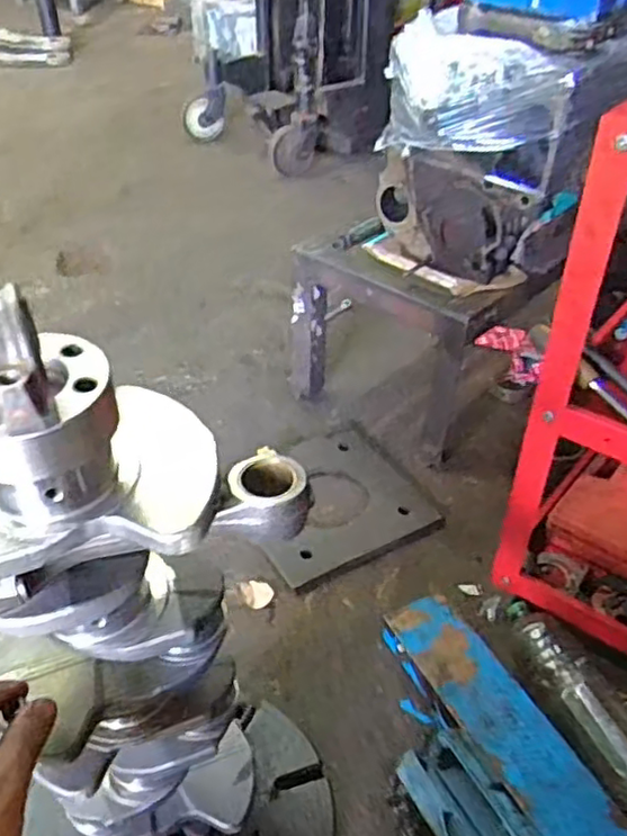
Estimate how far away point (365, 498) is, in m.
1.30
